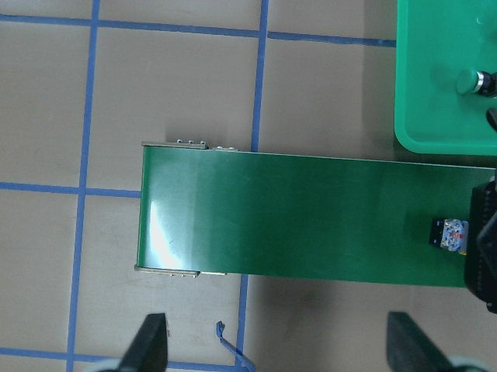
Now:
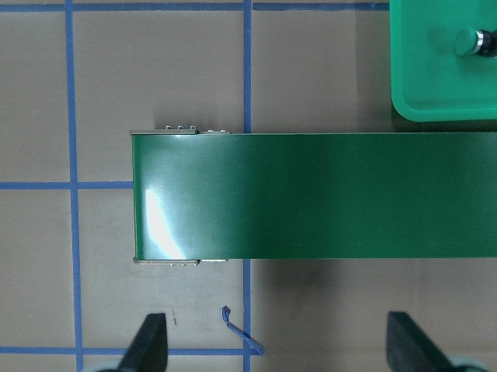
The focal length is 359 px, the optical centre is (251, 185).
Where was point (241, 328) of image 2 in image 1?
[234, 344]
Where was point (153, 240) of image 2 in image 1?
[155, 249]
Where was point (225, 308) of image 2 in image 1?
[220, 323]
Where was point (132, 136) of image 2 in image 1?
[144, 146]
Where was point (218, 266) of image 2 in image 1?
[216, 280]
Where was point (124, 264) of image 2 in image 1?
[124, 272]
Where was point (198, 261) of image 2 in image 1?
[197, 273]
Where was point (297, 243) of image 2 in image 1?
[295, 262]
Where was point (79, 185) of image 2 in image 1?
[87, 191]
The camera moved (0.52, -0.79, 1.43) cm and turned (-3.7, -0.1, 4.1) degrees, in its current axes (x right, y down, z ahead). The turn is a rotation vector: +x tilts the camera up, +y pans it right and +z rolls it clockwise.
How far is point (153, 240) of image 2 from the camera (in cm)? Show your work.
Match in image 1: (155, 249)
Lens distortion: small
Corrected for the turn = (155, 249) rotated by (3.7, 0.1, -4.1) degrees = (161, 232)
Parallax in x = 161 - 153 = 8 px, too small to triangulate
Depth by eye ≈ 42.9 cm
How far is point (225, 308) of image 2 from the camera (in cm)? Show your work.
Match in image 1: (220, 323)
Lens distortion: small
Corrected for the turn = (220, 323) rotated by (3.7, 0.1, -4.1) degrees = (230, 299)
Parallax in y = 299 - 308 = -9 px, too small to triangulate
Depth by eye ≈ 50.5 cm
